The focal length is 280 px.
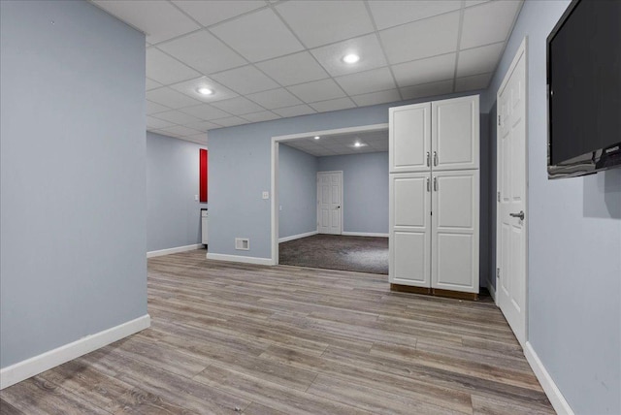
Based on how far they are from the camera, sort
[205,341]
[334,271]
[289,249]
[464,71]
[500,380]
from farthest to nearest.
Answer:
1. [289,249]
2. [334,271]
3. [464,71]
4. [205,341]
5. [500,380]

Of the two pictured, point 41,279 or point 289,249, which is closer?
point 41,279

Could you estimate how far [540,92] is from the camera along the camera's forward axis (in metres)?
1.64

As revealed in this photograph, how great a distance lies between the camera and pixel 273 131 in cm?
488

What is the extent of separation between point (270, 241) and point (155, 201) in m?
2.64

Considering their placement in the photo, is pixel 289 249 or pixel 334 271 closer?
pixel 334 271

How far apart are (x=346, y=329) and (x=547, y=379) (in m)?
1.28

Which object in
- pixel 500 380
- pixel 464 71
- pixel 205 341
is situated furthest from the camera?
pixel 464 71

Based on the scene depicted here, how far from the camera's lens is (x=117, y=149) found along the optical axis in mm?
2193

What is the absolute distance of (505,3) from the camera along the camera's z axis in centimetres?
203

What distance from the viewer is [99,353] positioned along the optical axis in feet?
6.45

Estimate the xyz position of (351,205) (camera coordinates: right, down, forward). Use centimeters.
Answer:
(131, -8, 891)

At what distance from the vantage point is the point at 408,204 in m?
3.32

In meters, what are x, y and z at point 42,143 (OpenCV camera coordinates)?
(-1.68, -0.40, 1.76)

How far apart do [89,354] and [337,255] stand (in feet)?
13.8

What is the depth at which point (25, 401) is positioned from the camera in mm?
1479

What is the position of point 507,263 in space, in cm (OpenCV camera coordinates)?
(169, 48, 240)

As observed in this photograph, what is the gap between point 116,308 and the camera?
218 cm

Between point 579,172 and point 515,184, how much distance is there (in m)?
1.29

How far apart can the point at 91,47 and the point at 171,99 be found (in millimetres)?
1859

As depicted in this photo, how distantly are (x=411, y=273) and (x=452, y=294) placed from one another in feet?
1.52

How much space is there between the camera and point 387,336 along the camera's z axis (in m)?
2.19

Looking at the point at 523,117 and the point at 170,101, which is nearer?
the point at 523,117
